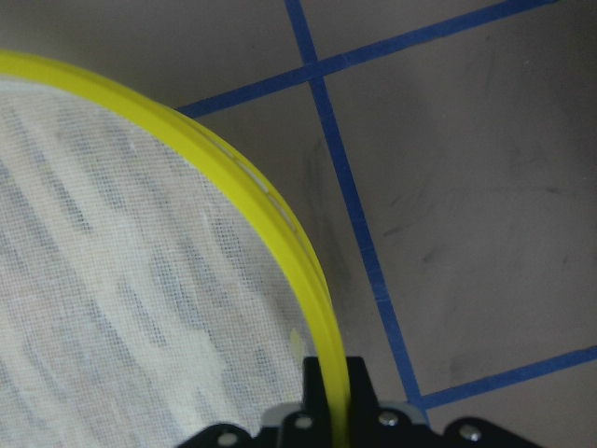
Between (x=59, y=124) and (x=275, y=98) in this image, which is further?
(x=275, y=98)

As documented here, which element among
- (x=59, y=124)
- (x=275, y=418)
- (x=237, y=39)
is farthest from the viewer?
(x=237, y=39)

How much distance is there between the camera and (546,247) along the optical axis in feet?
0.950

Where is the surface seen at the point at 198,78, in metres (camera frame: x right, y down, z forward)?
(-0.071, -0.095, 0.288)

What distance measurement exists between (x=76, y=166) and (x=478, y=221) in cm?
24.2

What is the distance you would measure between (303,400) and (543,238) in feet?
0.763

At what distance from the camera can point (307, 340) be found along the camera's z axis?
0.156 meters

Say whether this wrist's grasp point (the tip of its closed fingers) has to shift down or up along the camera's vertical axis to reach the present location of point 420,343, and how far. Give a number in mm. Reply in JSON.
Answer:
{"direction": "down", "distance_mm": 24}

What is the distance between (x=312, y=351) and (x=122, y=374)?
0.248 feet

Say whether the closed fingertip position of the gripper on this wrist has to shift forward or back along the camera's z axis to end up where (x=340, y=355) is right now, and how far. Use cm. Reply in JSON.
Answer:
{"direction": "back", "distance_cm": 2.7}

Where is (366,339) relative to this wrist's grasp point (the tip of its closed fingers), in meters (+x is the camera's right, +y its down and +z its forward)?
(0.032, 0.021, 0.136)

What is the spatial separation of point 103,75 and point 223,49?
0.083 m

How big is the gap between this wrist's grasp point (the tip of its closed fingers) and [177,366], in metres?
0.060

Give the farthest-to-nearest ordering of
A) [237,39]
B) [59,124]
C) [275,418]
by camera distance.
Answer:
[237,39] > [59,124] > [275,418]

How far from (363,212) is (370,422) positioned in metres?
0.189

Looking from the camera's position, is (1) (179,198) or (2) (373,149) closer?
(1) (179,198)

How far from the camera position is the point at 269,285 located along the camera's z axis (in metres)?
0.155

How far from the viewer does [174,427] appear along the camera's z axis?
0.166 metres

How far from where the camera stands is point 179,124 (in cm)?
12.5

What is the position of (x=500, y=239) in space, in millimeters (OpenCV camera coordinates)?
(132, 12, 290)

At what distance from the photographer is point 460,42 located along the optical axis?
0.931ft

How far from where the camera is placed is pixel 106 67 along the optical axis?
0.948 ft

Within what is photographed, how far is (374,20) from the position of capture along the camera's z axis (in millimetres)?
284

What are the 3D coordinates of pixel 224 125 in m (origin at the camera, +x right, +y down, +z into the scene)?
(-0.054, -0.065, 0.291)

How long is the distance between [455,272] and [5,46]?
0.340 metres

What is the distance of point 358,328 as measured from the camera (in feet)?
0.968

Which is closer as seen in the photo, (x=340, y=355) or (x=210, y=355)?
(x=340, y=355)
